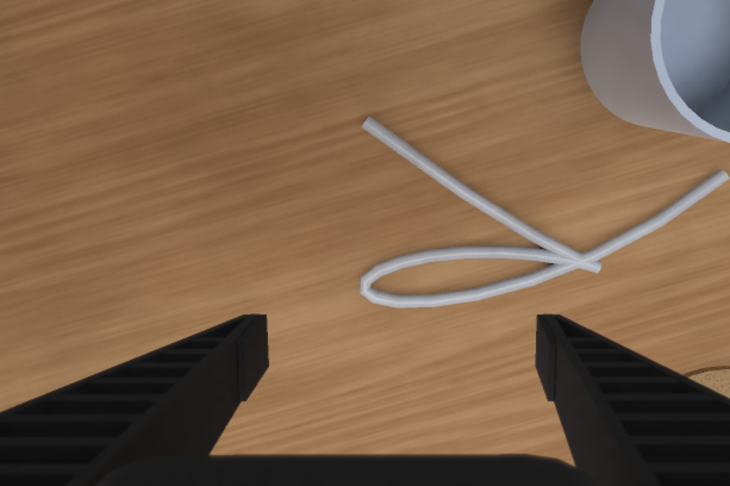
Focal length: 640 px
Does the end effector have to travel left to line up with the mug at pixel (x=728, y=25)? no
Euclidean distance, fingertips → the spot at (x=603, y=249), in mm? 158 millimeters
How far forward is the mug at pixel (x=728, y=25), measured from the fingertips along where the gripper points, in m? 0.133 meters
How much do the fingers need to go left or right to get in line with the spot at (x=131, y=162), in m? left 0.129 meters
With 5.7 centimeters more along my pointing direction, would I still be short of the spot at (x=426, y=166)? yes
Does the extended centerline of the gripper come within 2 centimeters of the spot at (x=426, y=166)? no
